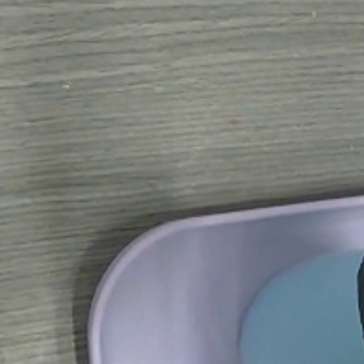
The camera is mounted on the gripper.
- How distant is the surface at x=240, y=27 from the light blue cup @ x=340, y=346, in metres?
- 0.108 m
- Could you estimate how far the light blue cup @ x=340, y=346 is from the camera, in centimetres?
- 19.0 cm
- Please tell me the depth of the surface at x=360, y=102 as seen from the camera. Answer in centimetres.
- 26.0 cm
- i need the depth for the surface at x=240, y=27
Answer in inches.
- 9.4 in
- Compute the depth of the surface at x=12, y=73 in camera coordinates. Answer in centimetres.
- 21.3 cm
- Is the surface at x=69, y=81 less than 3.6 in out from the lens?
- no
